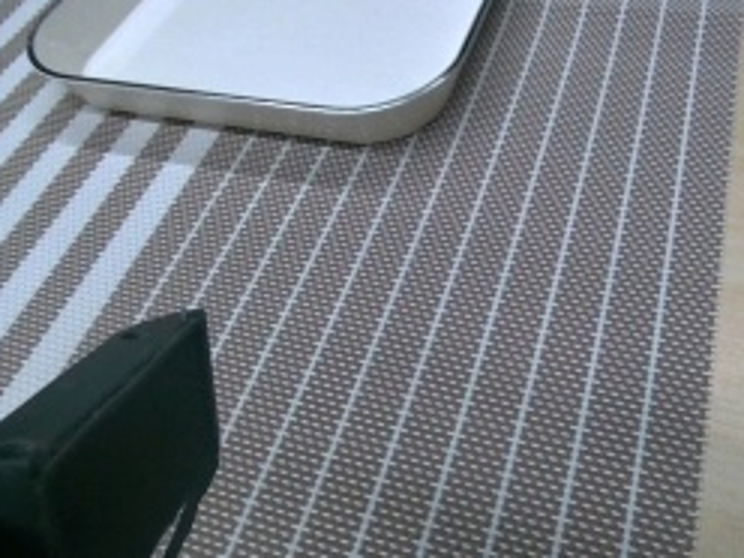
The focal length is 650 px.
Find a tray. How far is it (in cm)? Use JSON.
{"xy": [277, 22], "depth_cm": 23.4}
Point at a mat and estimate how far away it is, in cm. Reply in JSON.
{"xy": [445, 322], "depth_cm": 15.8}
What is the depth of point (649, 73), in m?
0.20
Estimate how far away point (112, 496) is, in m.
0.07
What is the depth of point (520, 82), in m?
0.20
